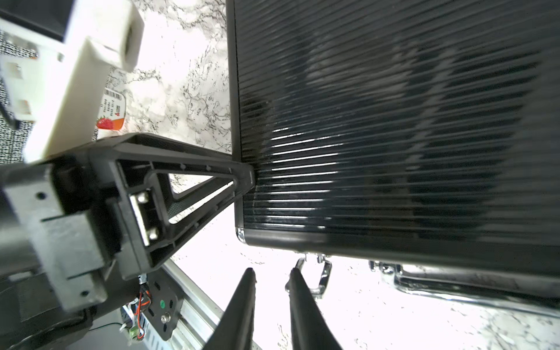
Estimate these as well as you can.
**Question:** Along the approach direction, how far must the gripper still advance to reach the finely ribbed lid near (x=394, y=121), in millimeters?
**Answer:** Roughly 45 millimeters.

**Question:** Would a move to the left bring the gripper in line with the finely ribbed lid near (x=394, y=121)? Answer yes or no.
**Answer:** No

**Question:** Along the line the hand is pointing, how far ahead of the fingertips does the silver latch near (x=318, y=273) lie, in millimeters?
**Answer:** Estimated 59 millimeters.

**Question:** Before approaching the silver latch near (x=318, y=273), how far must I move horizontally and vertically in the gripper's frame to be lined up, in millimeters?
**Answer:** In the gripper's own frame, pointing the fingers straight at the silver latch near (x=318, y=273) calls for a shift of 39 millimeters right and 68 millimeters down.

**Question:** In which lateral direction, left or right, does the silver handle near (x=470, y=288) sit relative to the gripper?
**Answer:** Right!

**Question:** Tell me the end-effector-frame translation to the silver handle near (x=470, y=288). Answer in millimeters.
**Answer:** Go 126 millimeters right, 32 millimeters down and 21 millimeters forward.

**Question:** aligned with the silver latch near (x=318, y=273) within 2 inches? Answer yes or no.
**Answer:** No

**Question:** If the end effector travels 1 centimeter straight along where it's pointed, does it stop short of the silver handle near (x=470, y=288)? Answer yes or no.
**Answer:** Yes

